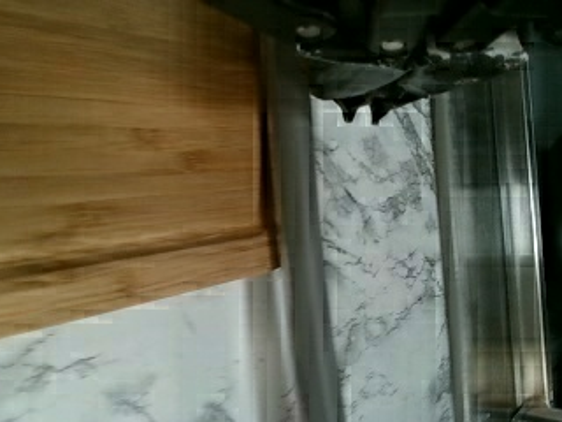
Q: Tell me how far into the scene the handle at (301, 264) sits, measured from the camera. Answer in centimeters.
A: Somewhere near 20.0 centimeters.
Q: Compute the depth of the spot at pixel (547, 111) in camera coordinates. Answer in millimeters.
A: It's 388 millimeters away.
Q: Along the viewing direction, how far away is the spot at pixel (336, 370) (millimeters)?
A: Estimated at 267 millimeters.
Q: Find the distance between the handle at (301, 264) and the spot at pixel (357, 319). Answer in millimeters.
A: Around 94 millimeters.
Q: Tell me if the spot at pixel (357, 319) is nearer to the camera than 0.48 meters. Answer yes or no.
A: Yes.
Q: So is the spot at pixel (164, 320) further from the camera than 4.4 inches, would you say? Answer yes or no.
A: Yes.
